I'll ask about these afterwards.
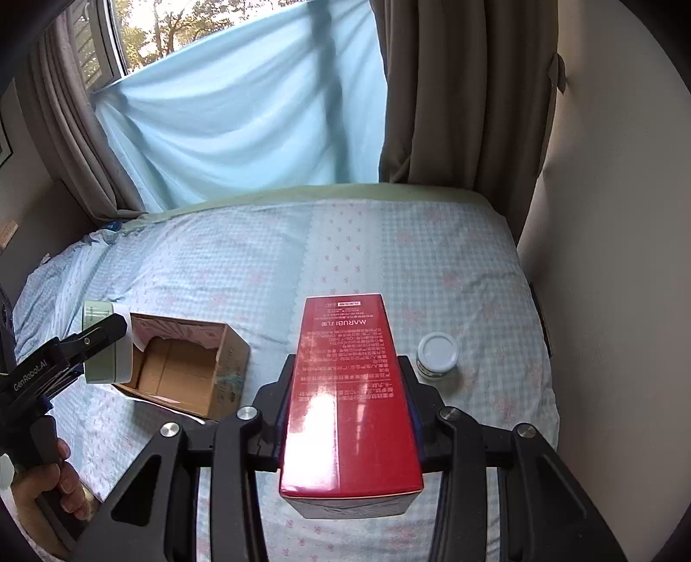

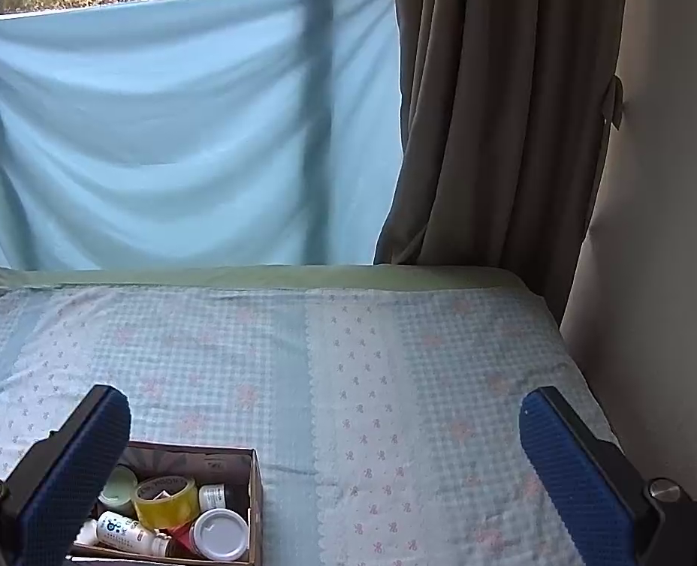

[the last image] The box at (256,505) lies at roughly 50.3 cm from the camera.
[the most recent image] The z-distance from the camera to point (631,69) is 73.9 cm.
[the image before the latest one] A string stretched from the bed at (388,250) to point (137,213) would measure 122.8 cm.
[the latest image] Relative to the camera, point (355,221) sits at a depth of 120.5 cm.
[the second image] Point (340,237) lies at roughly 123.0 cm from the camera.
